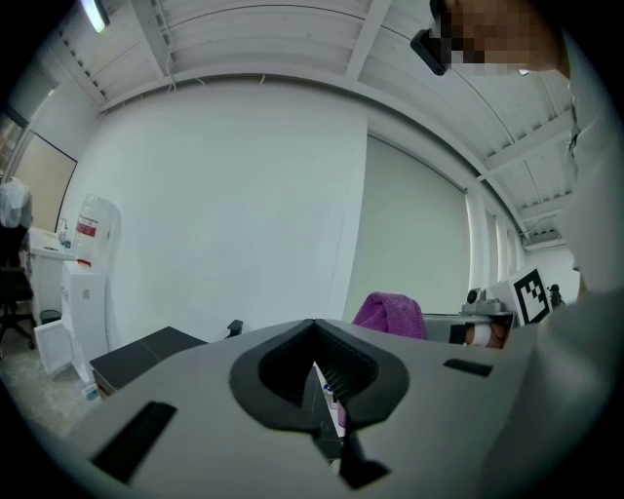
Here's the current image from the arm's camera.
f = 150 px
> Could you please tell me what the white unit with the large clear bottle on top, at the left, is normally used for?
It is normally used for dispensing drinking water.
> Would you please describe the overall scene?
This is a wide, fisheye view of a bright indoor room with white walls and a white beamed ceiling, with a black and grey gripper in the foreground. A water dispenser stands at the left, and a purple fabric item and a black-and-white square marker can be seen toward the right. Part of a person with a blurred face appears at the upper right.
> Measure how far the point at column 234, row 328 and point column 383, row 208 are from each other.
About 122 centimeters, straight-line.
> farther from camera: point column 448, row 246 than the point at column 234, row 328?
yes
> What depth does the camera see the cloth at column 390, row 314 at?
Depth: 12 centimeters.
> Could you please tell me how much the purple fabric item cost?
Sorry, the photo can't show its price.
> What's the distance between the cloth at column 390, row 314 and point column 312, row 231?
The distance is about 66 centimeters.
